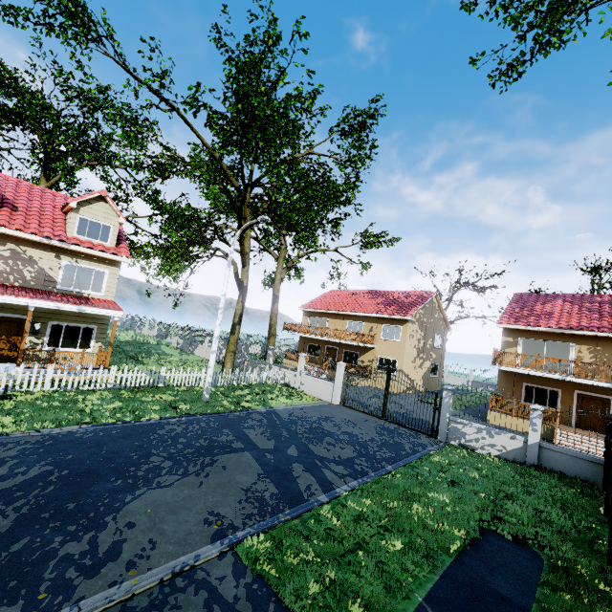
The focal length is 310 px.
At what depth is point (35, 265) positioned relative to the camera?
14312mm

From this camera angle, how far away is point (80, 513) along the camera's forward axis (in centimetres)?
584

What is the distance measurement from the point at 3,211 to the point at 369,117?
23.9 m

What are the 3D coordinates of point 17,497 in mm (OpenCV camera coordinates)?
(-5638, 3750, 5984)

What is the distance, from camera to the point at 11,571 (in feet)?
14.5

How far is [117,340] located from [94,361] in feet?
62.4

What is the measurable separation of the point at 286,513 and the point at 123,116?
26527 mm

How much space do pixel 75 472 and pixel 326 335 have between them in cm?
2341

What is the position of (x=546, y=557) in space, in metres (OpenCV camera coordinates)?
(5.18, 5.41, 6.59)

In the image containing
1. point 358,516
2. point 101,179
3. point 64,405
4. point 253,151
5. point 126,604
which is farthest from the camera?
point 101,179

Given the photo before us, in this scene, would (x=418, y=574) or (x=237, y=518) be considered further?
(x=237, y=518)

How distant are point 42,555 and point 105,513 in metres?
1.17

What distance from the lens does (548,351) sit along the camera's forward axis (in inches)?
990

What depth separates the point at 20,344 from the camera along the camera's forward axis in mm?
14109

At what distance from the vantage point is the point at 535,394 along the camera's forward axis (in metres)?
20.3

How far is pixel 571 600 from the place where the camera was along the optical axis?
212 inches

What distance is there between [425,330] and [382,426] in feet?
56.0

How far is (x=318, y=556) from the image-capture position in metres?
5.52

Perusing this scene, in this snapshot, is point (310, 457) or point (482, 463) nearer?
point (310, 457)

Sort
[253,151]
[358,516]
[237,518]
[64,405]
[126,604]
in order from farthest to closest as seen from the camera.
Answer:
[253,151] > [64,405] > [358,516] > [237,518] > [126,604]

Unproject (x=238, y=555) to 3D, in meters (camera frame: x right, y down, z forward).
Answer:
(-1.19, 4.39, 5.39)

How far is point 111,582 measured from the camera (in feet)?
14.8

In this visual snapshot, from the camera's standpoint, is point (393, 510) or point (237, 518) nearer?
point (237, 518)
